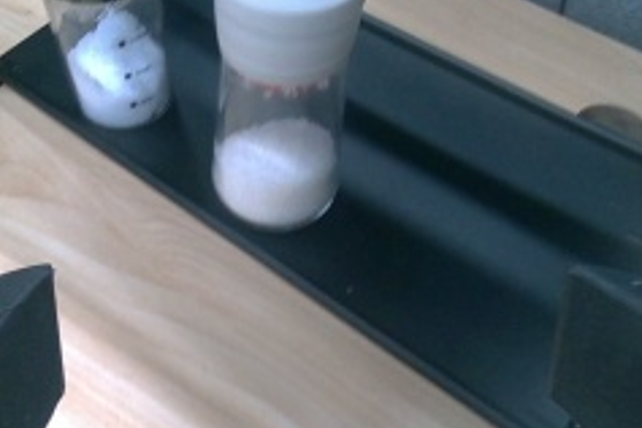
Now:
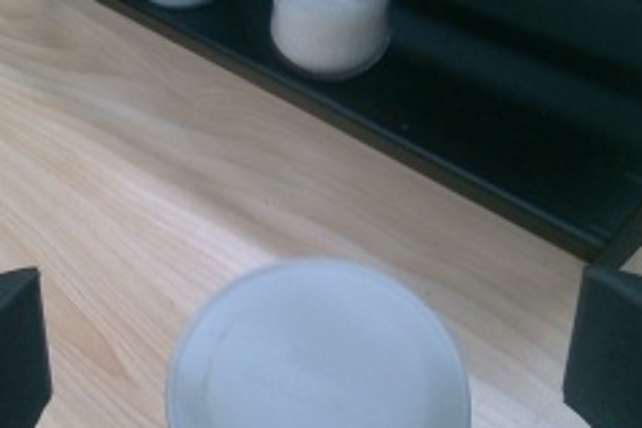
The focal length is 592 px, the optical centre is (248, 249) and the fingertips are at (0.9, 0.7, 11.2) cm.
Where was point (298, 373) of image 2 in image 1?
out of view
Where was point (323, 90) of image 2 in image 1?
[266, 243]
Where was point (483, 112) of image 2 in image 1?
[428, 273]
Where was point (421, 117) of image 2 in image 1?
[366, 278]
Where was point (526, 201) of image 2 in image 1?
[466, 386]
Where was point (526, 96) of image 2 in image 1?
[471, 253]
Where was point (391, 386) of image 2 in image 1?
out of view
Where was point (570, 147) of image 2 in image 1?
[512, 319]
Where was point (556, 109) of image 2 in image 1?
[500, 270]
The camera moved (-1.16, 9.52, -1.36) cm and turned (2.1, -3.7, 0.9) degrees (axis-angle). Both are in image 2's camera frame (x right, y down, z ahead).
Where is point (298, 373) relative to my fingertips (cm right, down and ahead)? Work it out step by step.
Match in image 1: out of view, so can't triangulate
Estimated depth ~ 11.3 cm
Right of the camera = (x - centre x) * depth / focal length = (298 - 248) * 11.3 / 592 = 1.0 cm
Down from the camera = (y - centre y) * depth / focal length = (373 - 249) * 11.3 / 592 = 2.4 cm
From the fingertips = (right, down, depth) - fingertips = (1.0, 2.4, 11.3) - (0.9, 0.7, 11.2) = (0.1, 1.7, 0.1) cm
Between the fingers? maybe
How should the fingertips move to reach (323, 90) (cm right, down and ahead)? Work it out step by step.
Match in image 1: (266, 243)
Lens distortion: small
With the camera's turn undone = (266, 243) rotated by (-2.1, 3.7, -0.9) degrees = (304, 264)
Disparity in y = 264 - 90 = 174 px
Pixels from centre = 264 - 249 = 15 px
Depth = (focal length * move down - pixels from centre * move ahead) / disparity = (592 * 9.52 - 15 * (-1.36)) / 174 = (5635.84 - (-20.4)) / 174 = 5656.24 / 174 = 32.5 cm
Right of the camera = (x - centre x) * depth / focal length = (323 - 248) * 32.5 / 592 = 4.1 cm
Down from the camera = (y - centre y) * depth / focal length = (90 - 249) * 32.5 / 592 = -8.7 cm
From the fingertips = (right, down, depth) - fingertips = (4.1, -8.7, 32.5) - (0.9, 0.7, 11.2) = (3.2, -9.4, 21.3) cm
Between the fingers? no
